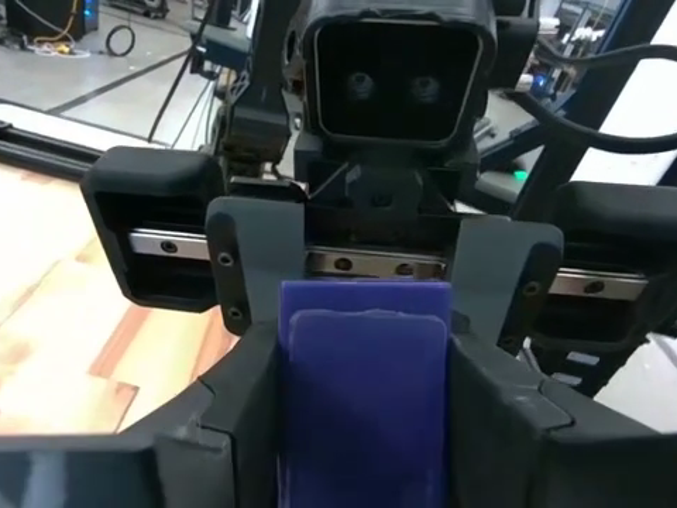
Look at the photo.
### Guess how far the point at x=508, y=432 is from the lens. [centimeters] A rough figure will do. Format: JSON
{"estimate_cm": 7}

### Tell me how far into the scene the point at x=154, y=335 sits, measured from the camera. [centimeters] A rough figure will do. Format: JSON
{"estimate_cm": 39}

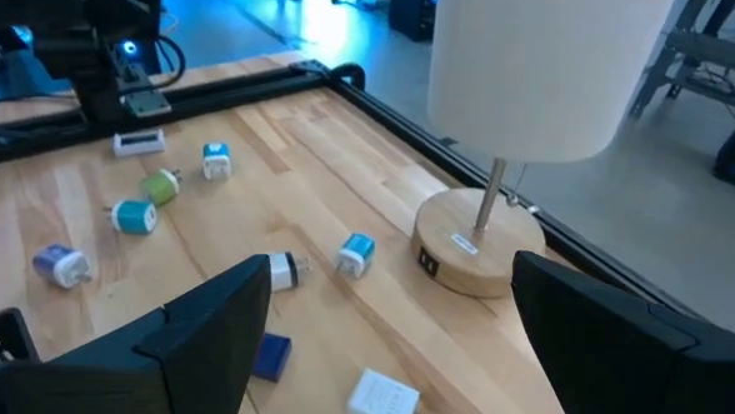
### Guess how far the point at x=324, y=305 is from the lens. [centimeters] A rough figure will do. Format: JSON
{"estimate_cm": 39}

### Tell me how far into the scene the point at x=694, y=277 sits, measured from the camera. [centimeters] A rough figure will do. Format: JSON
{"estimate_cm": 172}

